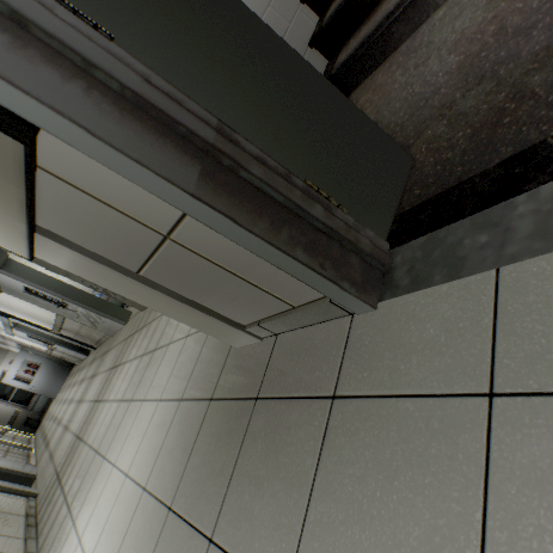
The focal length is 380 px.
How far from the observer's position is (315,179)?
3.87ft

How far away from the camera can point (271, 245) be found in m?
1.02

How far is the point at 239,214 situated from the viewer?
1.00 meters

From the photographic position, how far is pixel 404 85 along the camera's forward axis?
1820 millimetres

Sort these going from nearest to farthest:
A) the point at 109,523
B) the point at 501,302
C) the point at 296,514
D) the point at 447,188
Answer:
the point at 501,302 < the point at 296,514 < the point at 447,188 < the point at 109,523

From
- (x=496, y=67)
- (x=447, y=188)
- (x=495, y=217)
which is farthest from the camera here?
(x=496, y=67)

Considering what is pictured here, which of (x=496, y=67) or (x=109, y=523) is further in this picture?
(x=109, y=523)

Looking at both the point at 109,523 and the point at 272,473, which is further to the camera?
the point at 109,523

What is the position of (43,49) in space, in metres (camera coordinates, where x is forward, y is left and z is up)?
(0.86, 0.48, 0.47)

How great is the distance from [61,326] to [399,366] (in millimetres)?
10035

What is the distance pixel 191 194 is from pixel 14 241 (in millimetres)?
960

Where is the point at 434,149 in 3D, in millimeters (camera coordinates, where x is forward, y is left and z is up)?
(1319, -559, 443)

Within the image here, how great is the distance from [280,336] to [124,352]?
4593 millimetres

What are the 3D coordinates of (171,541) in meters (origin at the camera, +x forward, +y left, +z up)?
(1.56, 0.42, -1.09)

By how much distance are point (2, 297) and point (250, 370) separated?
8983mm

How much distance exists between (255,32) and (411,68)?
1.05m

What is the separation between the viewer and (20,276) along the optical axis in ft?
22.2

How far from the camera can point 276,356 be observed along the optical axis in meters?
1.57

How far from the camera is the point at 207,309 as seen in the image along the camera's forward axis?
167cm

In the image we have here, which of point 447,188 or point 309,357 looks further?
point 309,357

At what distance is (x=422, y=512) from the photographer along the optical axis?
71 cm

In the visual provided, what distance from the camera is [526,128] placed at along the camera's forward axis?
3.23ft

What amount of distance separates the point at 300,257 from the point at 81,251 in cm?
90
